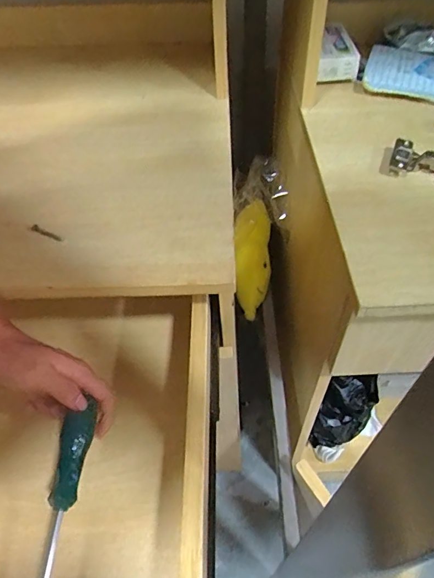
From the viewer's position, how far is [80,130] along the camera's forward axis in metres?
0.568

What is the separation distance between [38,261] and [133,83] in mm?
431

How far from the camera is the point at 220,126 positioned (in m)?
0.555

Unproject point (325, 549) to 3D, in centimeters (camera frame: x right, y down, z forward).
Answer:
(17.6, 42.1, 63.6)

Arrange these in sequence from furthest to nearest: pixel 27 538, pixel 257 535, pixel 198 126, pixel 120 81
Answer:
1. pixel 257 535
2. pixel 120 81
3. pixel 198 126
4. pixel 27 538

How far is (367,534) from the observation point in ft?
1.938

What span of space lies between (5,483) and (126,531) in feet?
0.445

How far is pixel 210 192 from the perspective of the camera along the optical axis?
472 millimetres

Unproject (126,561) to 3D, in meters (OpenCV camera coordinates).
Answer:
(-0.082, 0.247, 0.365)

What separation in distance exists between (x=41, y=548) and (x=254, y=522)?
0.660 metres

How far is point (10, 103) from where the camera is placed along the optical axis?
2.116 ft

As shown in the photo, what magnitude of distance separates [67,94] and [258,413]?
819 mm

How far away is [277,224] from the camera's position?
742mm

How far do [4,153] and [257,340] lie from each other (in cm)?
76.5

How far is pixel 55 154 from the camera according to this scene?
1.719 ft

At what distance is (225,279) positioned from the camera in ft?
1.240

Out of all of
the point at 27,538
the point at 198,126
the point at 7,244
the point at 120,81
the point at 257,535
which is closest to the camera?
the point at 27,538

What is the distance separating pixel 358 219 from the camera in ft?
1.387

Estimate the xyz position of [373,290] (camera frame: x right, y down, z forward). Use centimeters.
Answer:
(14.2, 0.2, 36.1)

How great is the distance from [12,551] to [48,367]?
0.174 metres

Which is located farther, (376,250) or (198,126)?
(198,126)

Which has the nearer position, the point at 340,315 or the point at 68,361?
the point at 68,361

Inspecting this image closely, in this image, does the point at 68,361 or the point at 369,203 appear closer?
the point at 68,361
